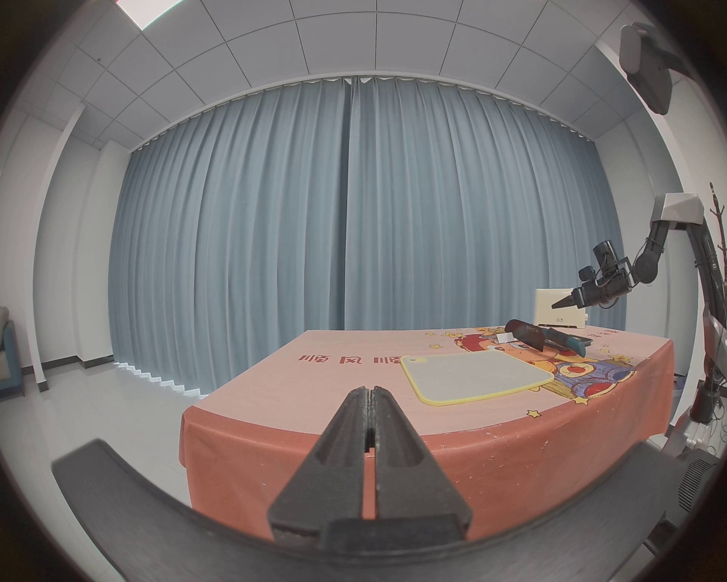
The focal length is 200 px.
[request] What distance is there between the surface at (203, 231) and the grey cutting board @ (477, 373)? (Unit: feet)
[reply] 6.2 ft
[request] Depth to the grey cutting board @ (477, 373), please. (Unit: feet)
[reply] 1.0 ft
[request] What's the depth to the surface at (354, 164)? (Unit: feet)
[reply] 4.0 ft
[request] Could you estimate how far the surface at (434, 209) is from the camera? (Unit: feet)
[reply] 4.0 ft
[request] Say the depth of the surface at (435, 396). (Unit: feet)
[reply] 0.8 ft
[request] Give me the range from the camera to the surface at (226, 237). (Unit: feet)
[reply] 4.2 ft
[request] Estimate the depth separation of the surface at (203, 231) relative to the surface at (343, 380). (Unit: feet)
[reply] 3.2 ft
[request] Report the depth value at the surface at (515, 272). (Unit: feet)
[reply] 3.9 ft
